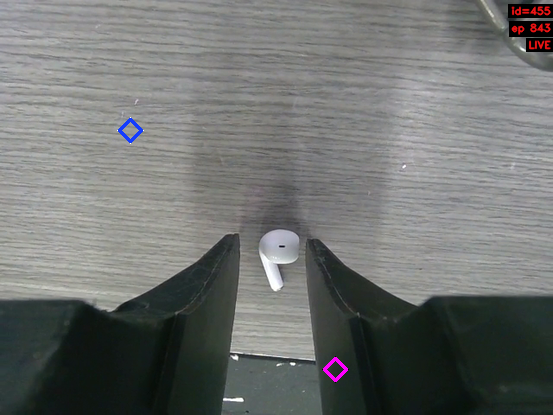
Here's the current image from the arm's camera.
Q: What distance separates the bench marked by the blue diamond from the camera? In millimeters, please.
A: 144
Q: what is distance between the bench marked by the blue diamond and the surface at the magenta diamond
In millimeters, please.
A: 123
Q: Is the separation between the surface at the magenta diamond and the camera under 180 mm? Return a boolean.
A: true
